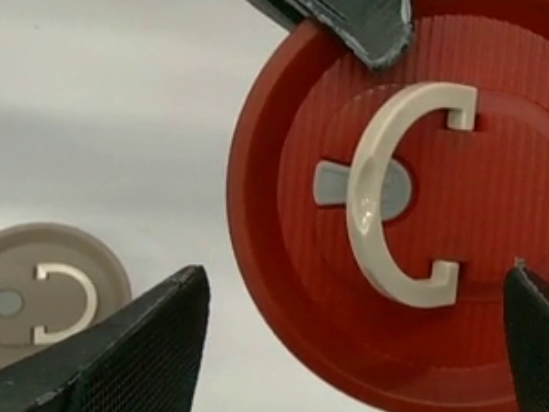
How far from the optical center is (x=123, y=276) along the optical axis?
51.2 cm

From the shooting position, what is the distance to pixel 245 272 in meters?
0.183

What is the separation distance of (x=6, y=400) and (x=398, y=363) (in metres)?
0.116

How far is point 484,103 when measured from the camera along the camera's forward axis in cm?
17.3

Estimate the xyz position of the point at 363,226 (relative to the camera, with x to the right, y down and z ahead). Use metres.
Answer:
(0.020, 0.005, 0.157)

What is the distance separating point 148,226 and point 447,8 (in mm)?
452

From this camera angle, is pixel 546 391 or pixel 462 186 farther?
pixel 462 186

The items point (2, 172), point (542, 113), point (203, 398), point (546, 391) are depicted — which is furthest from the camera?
point (2, 172)

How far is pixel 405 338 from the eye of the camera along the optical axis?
18.2cm

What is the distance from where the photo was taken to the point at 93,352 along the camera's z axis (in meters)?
0.102

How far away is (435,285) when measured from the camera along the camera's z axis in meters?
0.172

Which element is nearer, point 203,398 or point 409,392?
point 409,392

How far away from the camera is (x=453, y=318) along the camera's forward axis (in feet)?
0.586

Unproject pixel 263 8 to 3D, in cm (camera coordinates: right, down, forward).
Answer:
(-0.3, -5.9, 21.2)

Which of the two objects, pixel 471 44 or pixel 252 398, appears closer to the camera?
pixel 471 44

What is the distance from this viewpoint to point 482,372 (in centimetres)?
17.9

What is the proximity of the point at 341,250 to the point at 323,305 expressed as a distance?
0.051 feet

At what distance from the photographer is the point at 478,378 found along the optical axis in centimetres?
17.8

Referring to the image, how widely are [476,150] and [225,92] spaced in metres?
0.525

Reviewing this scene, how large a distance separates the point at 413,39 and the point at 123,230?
447mm

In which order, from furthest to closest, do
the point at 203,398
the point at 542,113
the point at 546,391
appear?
the point at 203,398 > the point at 542,113 > the point at 546,391

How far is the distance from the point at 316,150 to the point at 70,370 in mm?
100

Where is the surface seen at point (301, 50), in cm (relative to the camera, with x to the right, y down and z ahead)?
(0.7, -3.9, 17.7)
